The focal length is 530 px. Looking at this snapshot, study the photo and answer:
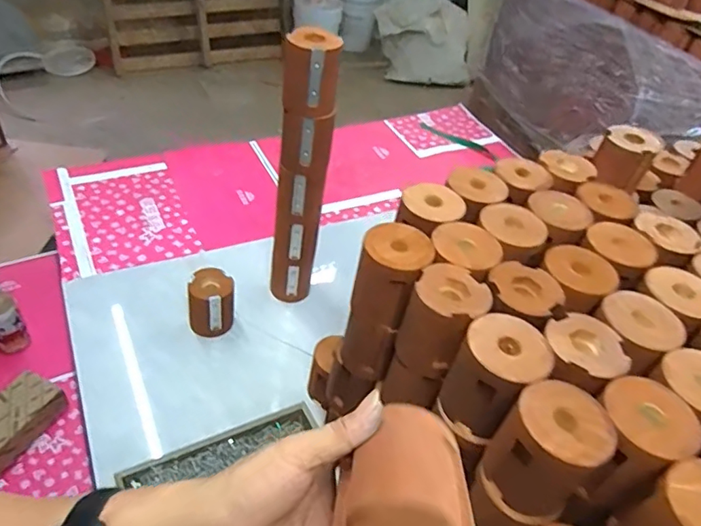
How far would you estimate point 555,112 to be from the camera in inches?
63.87

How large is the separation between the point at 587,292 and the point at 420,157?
976 mm

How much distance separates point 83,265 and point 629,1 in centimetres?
143.5

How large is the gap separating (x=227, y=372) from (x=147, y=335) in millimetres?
157

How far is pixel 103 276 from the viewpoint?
0.993m

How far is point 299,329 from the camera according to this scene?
3.371 feet

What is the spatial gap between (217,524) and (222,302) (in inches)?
24.58

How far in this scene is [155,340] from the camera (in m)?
0.928

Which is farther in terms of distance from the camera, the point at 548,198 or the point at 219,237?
the point at 219,237

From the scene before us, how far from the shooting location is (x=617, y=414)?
1.557 ft

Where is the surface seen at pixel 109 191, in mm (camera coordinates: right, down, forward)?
(-552, -164, 1186)

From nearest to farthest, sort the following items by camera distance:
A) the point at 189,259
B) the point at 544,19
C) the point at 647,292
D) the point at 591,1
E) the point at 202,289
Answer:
the point at 647,292 → the point at 202,289 → the point at 189,259 → the point at 591,1 → the point at 544,19

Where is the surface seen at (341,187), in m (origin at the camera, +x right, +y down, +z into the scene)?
(-0.025, -0.190, 1.336)

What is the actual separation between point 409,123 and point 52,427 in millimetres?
1191

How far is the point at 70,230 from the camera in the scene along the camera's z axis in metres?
1.077

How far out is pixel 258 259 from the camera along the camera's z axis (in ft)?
3.651

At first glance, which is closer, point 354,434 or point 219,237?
point 354,434

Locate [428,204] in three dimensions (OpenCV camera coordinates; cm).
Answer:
(9.5, -7.1, 66.0)

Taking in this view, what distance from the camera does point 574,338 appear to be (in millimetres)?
544

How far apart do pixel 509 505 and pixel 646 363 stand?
194 millimetres

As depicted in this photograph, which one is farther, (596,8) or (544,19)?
(544,19)

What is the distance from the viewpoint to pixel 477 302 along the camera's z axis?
1.794 ft

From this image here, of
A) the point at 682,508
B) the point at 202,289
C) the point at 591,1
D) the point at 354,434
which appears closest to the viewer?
the point at 354,434
